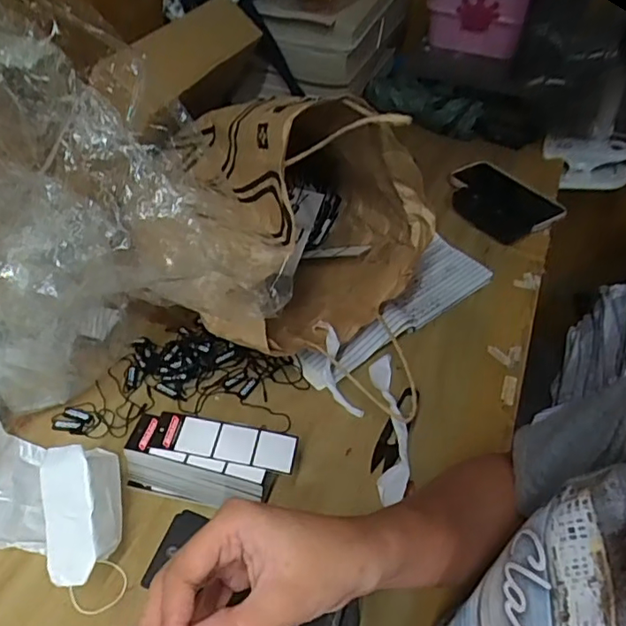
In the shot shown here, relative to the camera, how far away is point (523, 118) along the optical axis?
0.933 metres

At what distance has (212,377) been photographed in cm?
55.6

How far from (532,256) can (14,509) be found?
25.43 inches

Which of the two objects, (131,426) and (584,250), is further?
(584,250)

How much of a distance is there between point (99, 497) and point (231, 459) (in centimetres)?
10.5

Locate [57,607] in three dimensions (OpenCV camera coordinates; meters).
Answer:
(-0.192, 0.222, 0.392)

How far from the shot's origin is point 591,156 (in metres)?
0.905

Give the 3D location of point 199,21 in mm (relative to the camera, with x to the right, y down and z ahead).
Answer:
(-132, -333, 661)

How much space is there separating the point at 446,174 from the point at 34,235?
2.199ft

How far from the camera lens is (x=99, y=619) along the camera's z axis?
0.387 m

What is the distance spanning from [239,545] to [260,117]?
0.381 m

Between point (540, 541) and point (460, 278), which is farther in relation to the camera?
point (460, 278)

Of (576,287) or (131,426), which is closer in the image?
(131,426)

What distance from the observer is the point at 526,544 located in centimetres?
26.3

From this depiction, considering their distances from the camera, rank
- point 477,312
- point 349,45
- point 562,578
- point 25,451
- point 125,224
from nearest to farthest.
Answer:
point 562,578 → point 125,224 → point 25,451 → point 477,312 → point 349,45

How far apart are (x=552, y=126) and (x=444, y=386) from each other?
57.7cm

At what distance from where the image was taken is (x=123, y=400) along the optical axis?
0.528 m

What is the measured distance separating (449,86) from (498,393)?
1.883 ft

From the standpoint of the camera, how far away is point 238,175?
557mm

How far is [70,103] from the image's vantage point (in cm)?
29.4

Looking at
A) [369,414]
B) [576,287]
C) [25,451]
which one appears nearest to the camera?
[25,451]

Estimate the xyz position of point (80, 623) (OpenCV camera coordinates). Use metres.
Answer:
(-0.171, 0.230, 0.385)

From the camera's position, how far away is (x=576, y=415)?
1.094 ft
